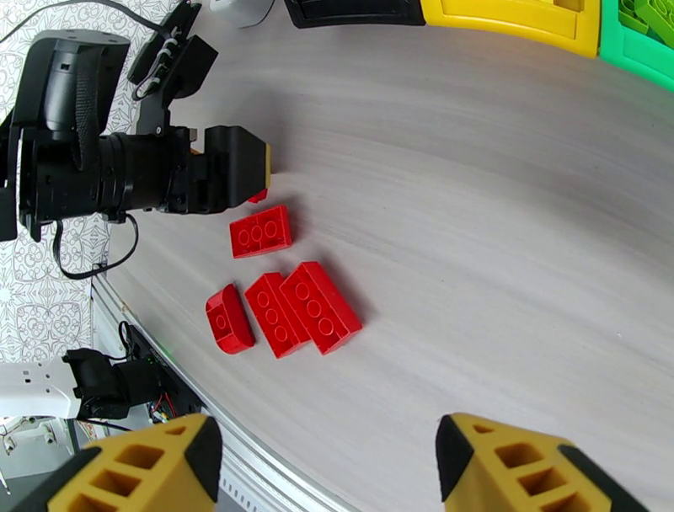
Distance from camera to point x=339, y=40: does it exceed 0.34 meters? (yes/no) no
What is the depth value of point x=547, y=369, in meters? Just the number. 0.189
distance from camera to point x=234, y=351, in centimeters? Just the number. 32.7
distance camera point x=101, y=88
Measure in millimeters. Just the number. 146
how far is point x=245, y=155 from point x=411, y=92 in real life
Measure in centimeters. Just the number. 13.0
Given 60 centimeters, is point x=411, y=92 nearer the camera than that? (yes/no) yes
